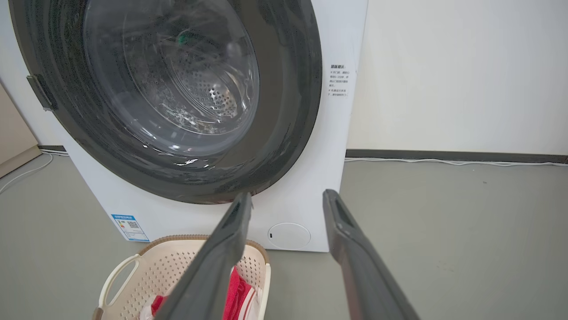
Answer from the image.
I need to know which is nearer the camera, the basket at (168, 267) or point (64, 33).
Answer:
Point (64, 33)
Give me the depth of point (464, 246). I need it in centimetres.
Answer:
54.1 cm
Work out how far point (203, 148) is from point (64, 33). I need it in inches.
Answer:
11.4 in
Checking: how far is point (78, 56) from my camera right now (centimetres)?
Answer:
35.6 cm
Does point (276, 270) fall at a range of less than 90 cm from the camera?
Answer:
Yes
